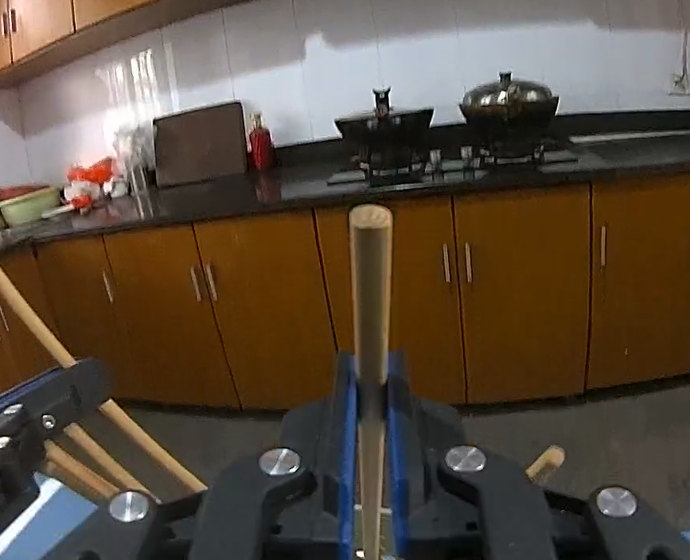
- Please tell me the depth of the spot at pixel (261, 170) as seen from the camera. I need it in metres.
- 1.87 m
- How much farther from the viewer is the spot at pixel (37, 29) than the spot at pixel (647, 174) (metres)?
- 0.40 m
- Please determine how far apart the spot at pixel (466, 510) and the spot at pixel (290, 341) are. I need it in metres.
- 1.47 m
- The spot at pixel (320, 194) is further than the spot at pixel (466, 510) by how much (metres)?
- 1.28 m
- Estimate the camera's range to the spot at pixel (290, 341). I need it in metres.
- 1.52 m
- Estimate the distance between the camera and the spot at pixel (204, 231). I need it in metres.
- 1.43 m
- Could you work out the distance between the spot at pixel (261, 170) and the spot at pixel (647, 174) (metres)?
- 1.38 m
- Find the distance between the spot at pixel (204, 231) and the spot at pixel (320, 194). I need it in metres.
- 0.38 m
